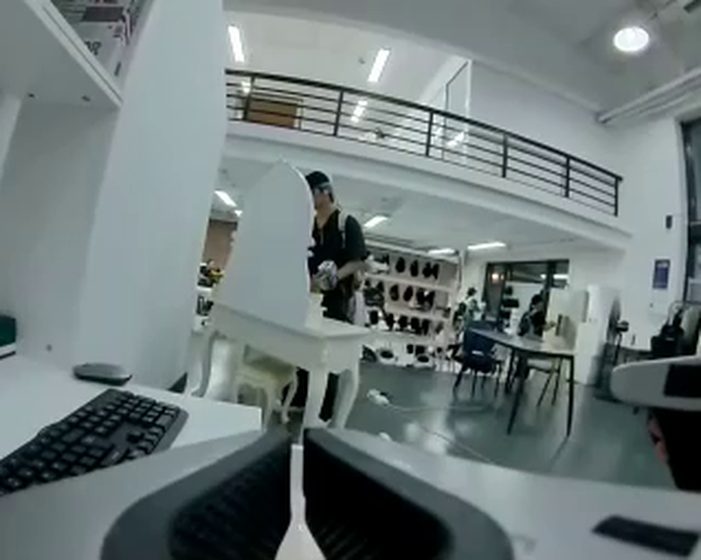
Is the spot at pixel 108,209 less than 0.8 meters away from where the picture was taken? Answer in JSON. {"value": true}
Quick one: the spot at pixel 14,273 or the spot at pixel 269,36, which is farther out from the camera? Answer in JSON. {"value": "spot at pixel 269,36"}
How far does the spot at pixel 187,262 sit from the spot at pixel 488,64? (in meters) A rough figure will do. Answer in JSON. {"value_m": 5.3}
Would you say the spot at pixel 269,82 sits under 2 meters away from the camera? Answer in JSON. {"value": false}
